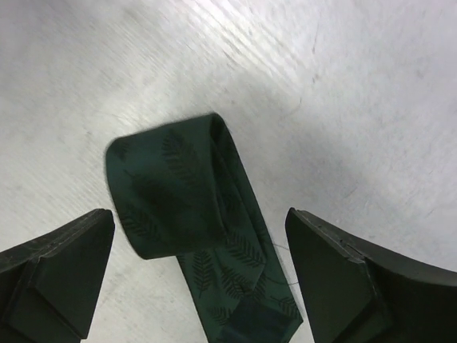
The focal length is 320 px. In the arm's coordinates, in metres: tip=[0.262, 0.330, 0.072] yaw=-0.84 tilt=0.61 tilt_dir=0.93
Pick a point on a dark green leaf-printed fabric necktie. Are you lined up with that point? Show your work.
Dark green leaf-printed fabric necktie: at (182, 193)
Spot straight below the gripper: (200, 194)
Gap right in the image ≈ -0.009 m
Gap up in the image ≈ 0.000 m
Image right, in the arm's axes = (cos(yaw), sin(yaw)) = (cos(-0.84), sin(-0.84)) = (0.667, -0.745)
Image up, in the arm's axes = (-sin(yaw), cos(yaw)) = (0.745, 0.667)
Move = gap right · image right + gap up · image up = -0.009 · (0.667, -0.745) + 0.000 · (0.745, 0.667) = (-0.006, 0.007) m
Goal = tip + move = (0.262, 0.330) + (-0.006, 0.007) = (0.256, 0.337) m
Distance to move = √((-0.006)² + 0.007²) = 0.009 m
Lined up (within 0.02 m)? 0.009 < 0.02, so yes
